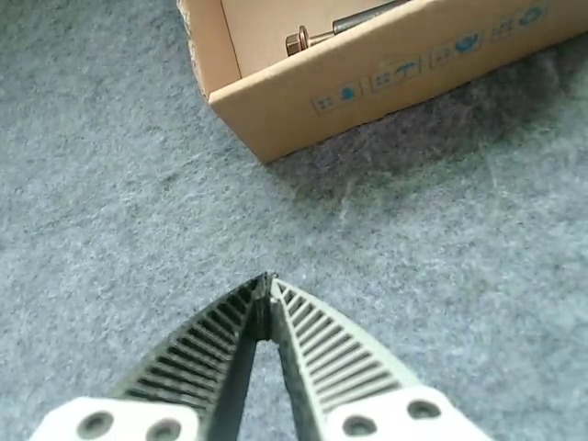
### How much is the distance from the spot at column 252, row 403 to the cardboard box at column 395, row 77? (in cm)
13.5 centimetres

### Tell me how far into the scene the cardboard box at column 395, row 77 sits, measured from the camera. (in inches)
6.2 inches

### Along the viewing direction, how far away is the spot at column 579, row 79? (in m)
0.155 metres

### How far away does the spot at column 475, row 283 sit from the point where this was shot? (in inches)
5.7 inches

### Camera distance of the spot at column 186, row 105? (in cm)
21.7 centimetres

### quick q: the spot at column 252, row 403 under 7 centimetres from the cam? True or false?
False

